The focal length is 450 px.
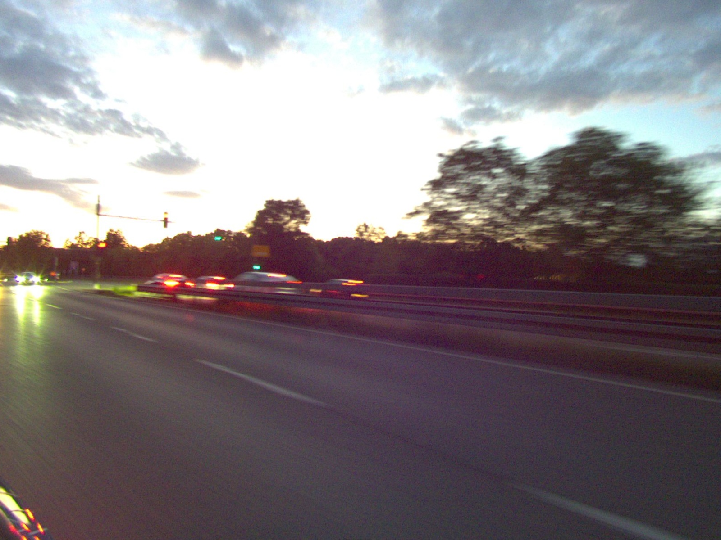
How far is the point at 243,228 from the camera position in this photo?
205ft

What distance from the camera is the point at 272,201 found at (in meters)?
54.7

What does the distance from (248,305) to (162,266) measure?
225ft

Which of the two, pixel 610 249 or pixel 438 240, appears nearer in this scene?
pixel 610 249

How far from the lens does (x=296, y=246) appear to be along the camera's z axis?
52.4 m

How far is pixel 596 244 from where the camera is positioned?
26.9m

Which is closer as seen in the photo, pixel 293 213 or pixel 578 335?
pixel 578 335

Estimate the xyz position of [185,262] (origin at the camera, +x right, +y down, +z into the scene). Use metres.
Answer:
(-27.89, -1.15, 71.60)

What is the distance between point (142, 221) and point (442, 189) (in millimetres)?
24256

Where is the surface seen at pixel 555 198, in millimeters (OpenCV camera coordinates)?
(13050, -4671, 30213)

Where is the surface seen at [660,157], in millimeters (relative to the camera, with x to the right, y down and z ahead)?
(18919, -6873, 28427)

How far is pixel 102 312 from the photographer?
1680 centimetres

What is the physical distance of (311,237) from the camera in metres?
58.7

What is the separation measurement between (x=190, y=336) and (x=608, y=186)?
29.6 meters

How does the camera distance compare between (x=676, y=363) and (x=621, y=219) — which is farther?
(x=621, y=219)

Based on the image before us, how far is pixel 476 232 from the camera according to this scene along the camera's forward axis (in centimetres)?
3357

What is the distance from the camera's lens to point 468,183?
3481cm

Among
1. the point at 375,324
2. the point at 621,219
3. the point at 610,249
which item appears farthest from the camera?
the point at 621,219

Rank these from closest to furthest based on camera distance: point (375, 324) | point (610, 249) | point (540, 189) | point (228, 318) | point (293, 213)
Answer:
point (375, 324), point (228, 318), point (610, 249), point (540, 189), point (293, 213)

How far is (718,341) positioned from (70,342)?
11370mm

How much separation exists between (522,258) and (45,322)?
106 ft

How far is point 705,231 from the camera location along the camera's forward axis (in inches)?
1240

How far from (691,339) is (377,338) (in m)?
5.92
